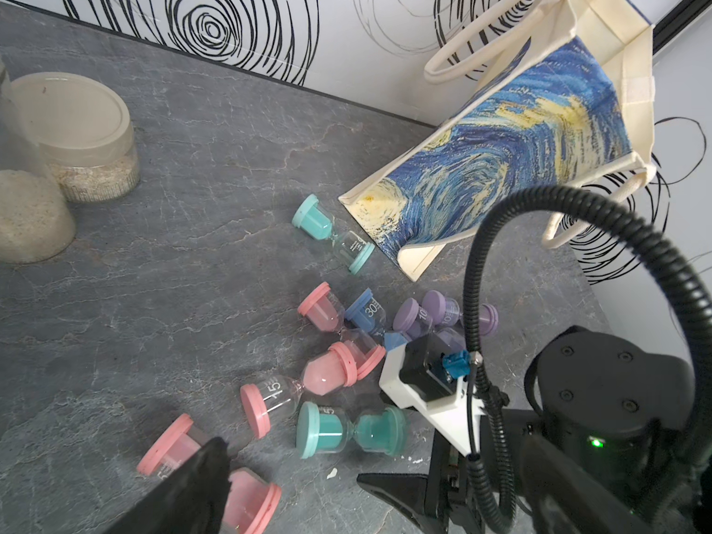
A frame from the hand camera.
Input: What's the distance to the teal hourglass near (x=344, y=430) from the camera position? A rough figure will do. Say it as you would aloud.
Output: thirty centimetres
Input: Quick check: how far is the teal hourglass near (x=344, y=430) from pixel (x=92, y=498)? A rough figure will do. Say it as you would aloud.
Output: nineteen centimetres
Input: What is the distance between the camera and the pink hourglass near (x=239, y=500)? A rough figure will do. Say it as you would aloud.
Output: twenty-four centimetres
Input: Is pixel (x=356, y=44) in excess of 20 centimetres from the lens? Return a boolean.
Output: true
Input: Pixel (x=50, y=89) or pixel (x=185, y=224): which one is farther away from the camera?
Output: pixel (x=185, y=224)
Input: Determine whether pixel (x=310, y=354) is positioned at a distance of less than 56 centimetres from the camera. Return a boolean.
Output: true
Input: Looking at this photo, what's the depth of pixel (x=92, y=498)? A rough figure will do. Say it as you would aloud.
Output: twenty-three centimetres
